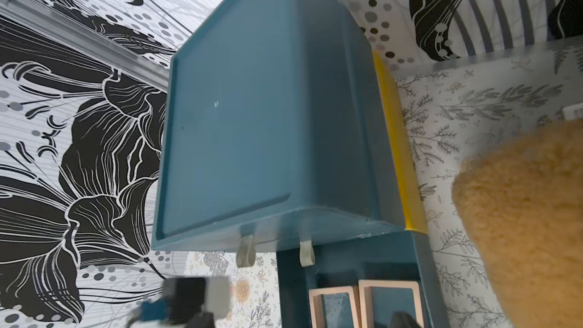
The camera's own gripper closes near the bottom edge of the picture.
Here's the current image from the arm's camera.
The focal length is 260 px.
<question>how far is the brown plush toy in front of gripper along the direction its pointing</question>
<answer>54 millimetres.</answer>
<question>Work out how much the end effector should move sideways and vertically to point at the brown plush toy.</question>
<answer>137 millimetres to the right / 18 millimetres up.</answer>
